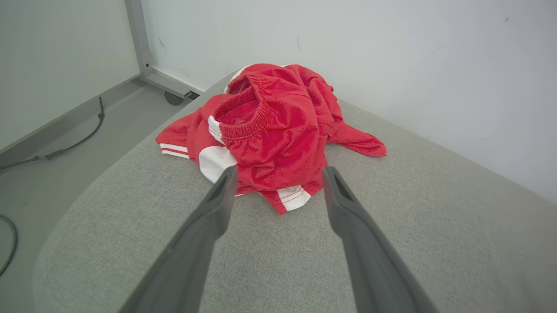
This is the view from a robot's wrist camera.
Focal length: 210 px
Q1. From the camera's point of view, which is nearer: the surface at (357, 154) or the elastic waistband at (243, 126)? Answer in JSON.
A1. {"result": "elastic waistband at (243, 126)"}

